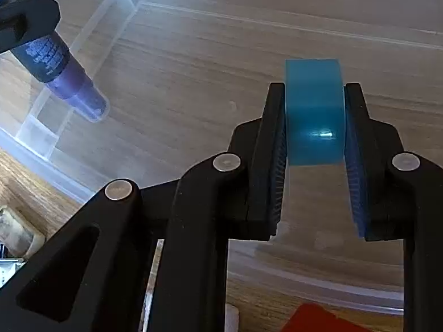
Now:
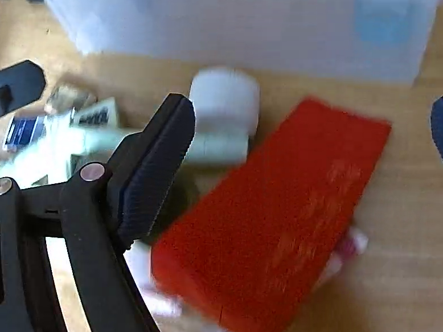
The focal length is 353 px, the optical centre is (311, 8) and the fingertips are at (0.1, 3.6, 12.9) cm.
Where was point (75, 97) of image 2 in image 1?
[20, 231]
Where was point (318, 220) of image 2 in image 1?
out of view
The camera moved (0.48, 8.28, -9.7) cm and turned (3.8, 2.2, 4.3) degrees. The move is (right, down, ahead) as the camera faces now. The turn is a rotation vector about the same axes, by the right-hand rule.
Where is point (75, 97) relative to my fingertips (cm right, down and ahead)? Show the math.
In image 1: (20, 231)
Lens distortion: too large to triangulate
Estimated depth ≈ 19.6 cm
Right of the camera ≈ -16.1 cm
Down from the camera ≈ 6.0 cm
Offset = (right, down, depth) − fingertips = (-16.1, 6.0, 19.6) − (0.1, 3.6, 12.9) = (-16.2, 2.4, 6.7) cm
Would the fingertips close on that exact spot? no
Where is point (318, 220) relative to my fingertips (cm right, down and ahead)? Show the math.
In image 1: out of view, so can't triangulate
Estimated depth ≈ 12.0 cm
Right of the camera ≈ 0.3 cm
Down from the camera ≈ 8.3 cm
Offset = (right, down, depth) − fingertips = (0.3, 8.3, 12.0) − (0.1, 3.6, 12.9) = (0.2, 4.7, -0.9) cm
Would the fingertips close on that exact spot? no
